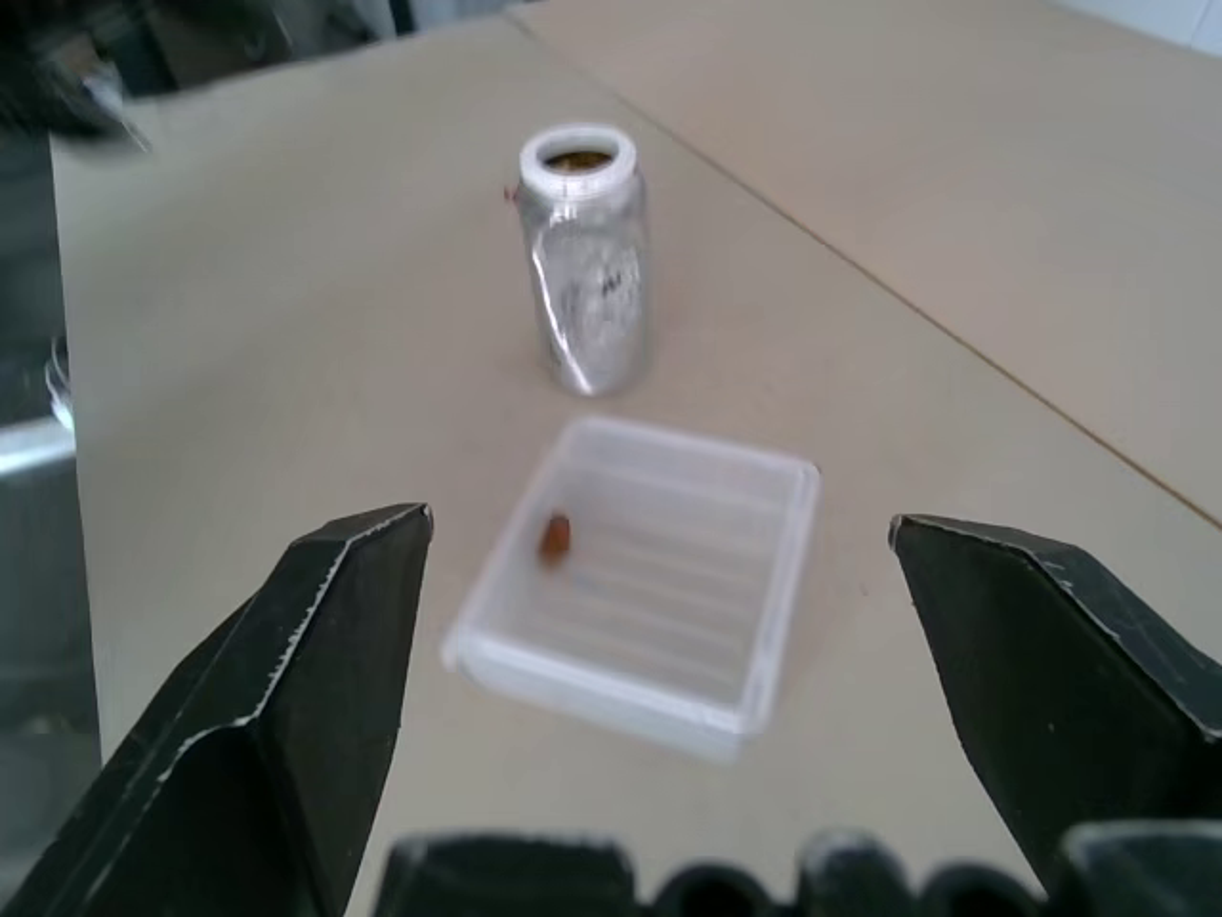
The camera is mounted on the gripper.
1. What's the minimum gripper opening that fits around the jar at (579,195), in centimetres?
5.0
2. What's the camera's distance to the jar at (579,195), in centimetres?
29.3
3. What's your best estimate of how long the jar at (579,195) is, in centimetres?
11.8
